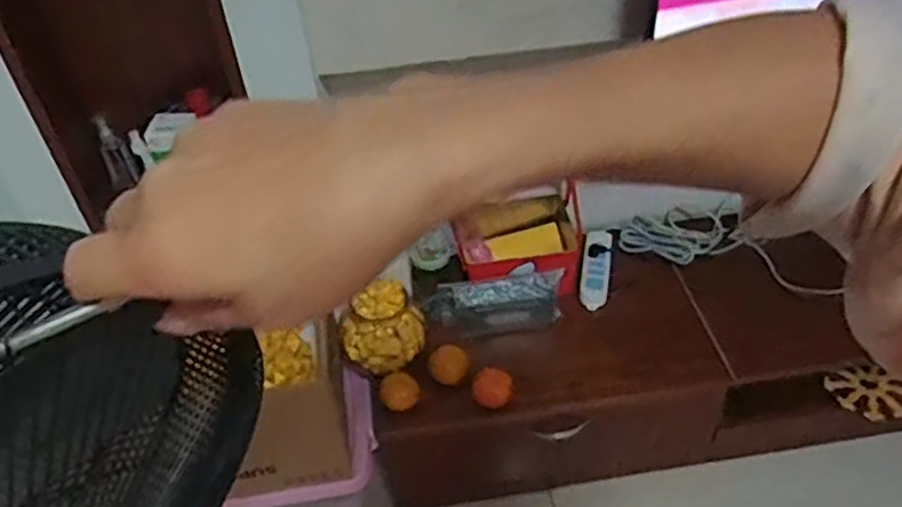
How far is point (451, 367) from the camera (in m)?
1.287
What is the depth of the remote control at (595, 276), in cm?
149.3
